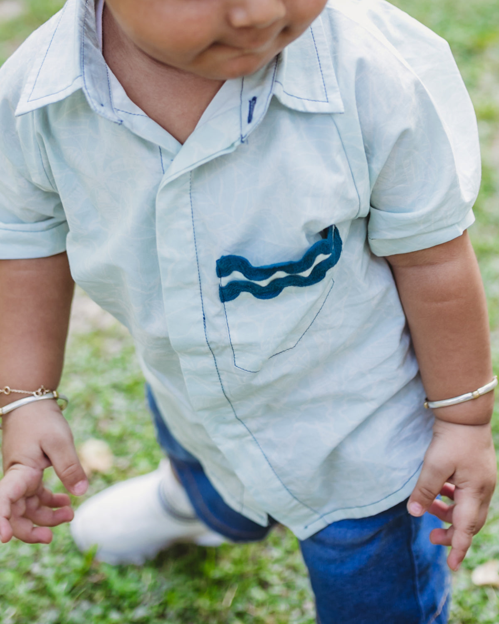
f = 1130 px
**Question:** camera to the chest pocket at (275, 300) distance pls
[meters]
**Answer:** 0.795 meters

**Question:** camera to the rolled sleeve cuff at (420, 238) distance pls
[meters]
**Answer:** 0.794 meters

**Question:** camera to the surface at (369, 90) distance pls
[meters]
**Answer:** 0.746 meters

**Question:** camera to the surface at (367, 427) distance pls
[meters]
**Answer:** 0.873 meters

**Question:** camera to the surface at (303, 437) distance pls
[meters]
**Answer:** 0.868 meters

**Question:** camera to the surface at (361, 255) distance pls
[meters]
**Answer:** 0.822 meters

